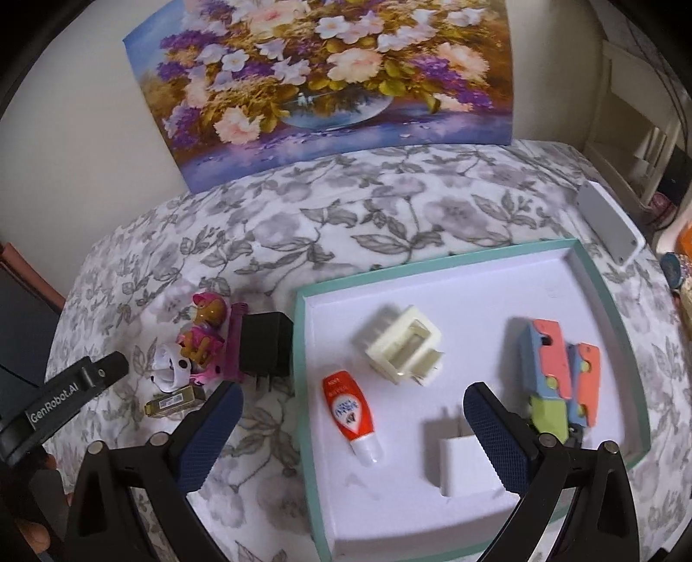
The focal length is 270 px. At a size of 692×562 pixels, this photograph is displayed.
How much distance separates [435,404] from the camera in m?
0.19

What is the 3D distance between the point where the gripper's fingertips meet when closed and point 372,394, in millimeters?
80

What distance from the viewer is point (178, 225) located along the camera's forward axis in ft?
1.27

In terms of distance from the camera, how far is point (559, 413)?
13.0cm

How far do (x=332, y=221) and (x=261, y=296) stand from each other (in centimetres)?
11.8

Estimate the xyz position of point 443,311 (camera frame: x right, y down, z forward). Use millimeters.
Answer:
(80, 6, 221)

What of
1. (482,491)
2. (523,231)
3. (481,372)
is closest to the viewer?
(482,491)

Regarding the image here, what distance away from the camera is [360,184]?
0.32 m

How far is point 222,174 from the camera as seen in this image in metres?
0.40

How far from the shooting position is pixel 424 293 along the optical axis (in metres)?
0.23

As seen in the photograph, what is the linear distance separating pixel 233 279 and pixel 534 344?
30.8cm

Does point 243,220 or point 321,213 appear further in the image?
point 243,220

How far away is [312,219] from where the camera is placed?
0.986 feet

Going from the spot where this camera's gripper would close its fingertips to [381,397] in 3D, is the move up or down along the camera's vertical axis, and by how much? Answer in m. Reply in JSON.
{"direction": "down", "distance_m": 0.036}

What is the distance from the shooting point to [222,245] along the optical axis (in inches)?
12.66

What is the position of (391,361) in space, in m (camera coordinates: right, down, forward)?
(0.029, 0.041, 0.185)

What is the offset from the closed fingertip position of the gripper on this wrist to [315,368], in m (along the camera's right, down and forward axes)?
(-0.031, 0.018, 0.089)

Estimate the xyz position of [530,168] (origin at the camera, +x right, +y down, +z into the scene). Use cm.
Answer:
(27.3, -20.7, 29.7)

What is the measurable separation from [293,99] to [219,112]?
0.415 ft

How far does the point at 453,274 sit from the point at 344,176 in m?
0.21

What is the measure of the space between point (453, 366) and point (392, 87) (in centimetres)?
37.1

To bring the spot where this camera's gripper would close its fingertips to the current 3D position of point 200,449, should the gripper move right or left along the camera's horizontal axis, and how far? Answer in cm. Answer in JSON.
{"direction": "left", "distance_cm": 5.0}

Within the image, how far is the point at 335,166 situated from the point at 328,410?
0.33 meters

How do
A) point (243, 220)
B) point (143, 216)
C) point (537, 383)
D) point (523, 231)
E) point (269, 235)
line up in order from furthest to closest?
point (143, 216)
point (243, 220)
point (269, 235)
point (523, 231)
point (537, 383)

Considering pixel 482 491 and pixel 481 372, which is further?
pixel 481 372

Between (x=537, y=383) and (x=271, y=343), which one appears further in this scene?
(x=271, y=343)

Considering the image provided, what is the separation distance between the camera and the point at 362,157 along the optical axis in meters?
0.36
